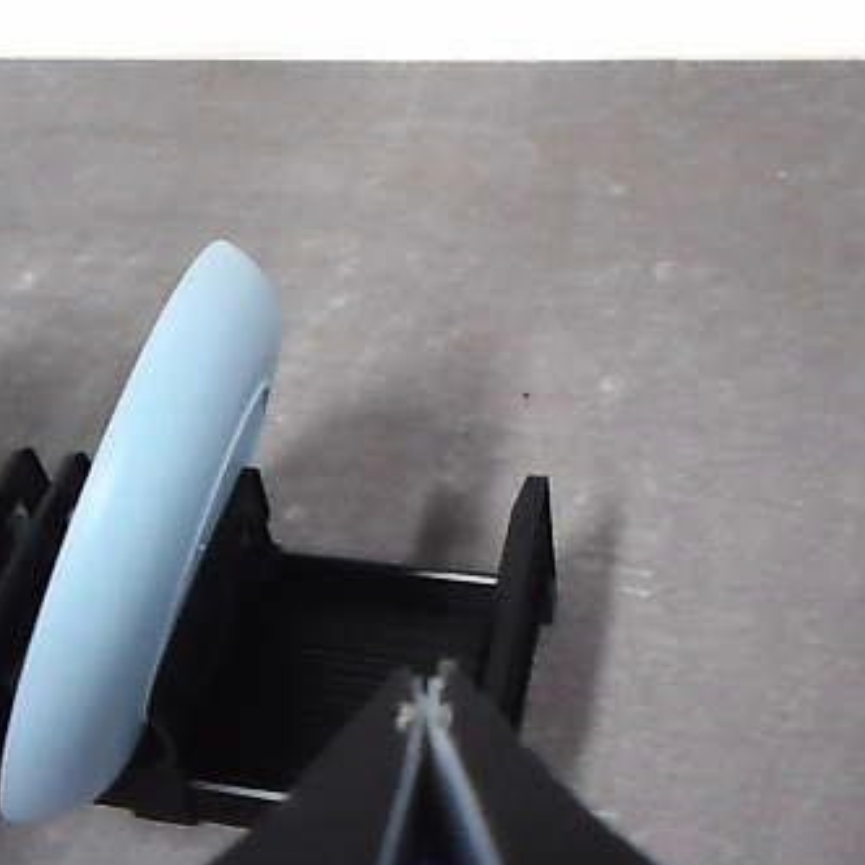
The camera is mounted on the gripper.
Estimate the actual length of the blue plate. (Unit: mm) That's around 177 mm.
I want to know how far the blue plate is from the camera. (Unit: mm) It's 309 mm away.
